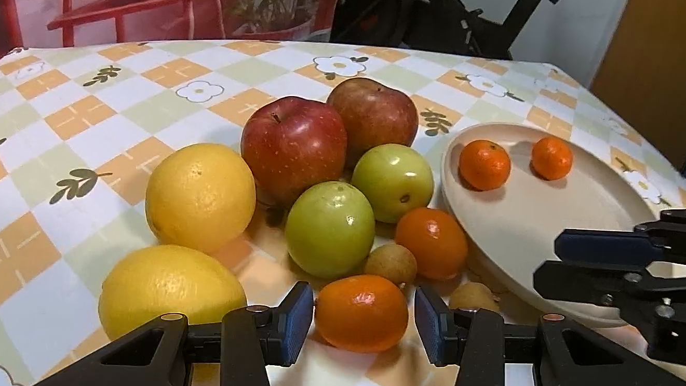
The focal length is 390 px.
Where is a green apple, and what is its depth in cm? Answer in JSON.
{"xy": [330, 225], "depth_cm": 18.1}
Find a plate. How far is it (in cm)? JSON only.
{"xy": [514, 222], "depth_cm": 25.8}
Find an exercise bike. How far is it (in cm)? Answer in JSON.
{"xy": [379, 9], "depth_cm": 127.9}
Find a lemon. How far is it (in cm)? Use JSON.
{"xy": [200, 201], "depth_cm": 16.7}
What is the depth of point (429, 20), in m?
1.230
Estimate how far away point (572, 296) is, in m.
0.150
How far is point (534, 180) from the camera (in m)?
0.301
